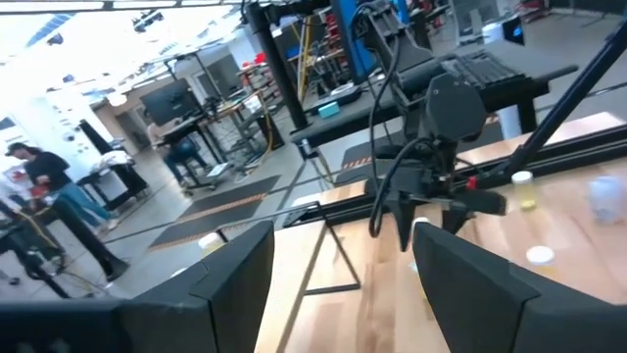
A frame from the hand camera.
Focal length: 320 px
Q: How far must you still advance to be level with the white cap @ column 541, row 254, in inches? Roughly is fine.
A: 9 in
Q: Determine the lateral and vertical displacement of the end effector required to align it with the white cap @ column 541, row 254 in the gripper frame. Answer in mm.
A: right by 252 mm and down by 153 mm
